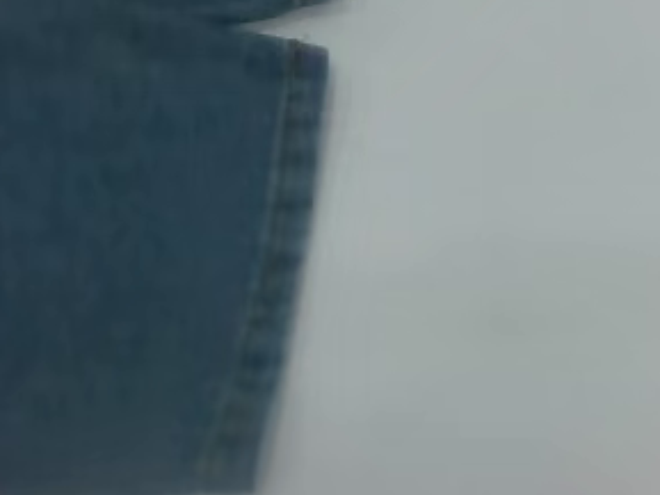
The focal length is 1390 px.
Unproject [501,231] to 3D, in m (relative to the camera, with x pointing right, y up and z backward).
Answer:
(0.060, 0.006, -0.486)

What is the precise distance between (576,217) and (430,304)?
0.206 feet

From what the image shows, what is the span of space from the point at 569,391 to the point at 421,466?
0.055 meters

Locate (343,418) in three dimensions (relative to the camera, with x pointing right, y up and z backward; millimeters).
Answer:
(4, -56, -452)

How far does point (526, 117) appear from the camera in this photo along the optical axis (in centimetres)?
51.4

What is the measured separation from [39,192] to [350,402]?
0.468 ft

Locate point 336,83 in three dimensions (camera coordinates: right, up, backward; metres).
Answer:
(0.003, 0.063, -0.529)

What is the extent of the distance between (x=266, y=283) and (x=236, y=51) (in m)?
0.104

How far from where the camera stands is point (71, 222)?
50.0cm

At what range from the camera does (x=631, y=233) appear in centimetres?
48.3

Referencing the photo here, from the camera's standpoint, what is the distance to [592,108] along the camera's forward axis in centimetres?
51.4

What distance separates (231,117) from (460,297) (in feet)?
0.373

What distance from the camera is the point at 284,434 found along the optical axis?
0.450m

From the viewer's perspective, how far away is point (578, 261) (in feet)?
1.568

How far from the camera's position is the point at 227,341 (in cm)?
46.8

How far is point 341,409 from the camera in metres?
0.453

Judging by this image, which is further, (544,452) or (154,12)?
(154,12)

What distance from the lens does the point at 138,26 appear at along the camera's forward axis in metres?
0.542

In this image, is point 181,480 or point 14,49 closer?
point 181,480

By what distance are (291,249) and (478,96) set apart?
0.097 meters

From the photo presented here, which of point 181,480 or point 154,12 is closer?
point 181,480
